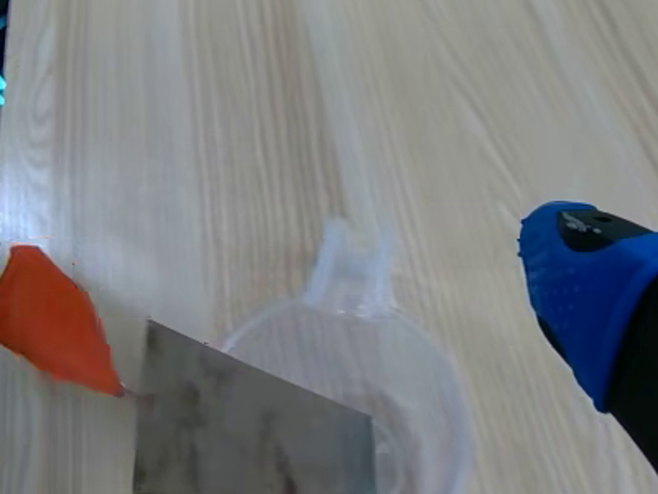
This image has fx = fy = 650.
Q: I want to know how far the point at x=89, y=470 is from the point at x=589, y=425. [m] Round it. Format: JSON
A: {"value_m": 0.23}
Q: I want to know how far the point at x=497, y=213 is from the point at x=298, y=226. [m] Round it. Format: JSON
A: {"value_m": 0.10}
Q: I want to know how far the point at x=428, y=254 is from the point at x=614, y=208. [m] Round it. Format: JSON
A: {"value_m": 0.10}
Q: Pick the farther one: the point at x=428, y=254 or the point at x=589, y=425. Format: JSON
A: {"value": "point at x=428, y=254"}
Q: What's the depth of the point at x=497, y=213 in this frame? [m] Round it. Format: JSON
A: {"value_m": 0.33}
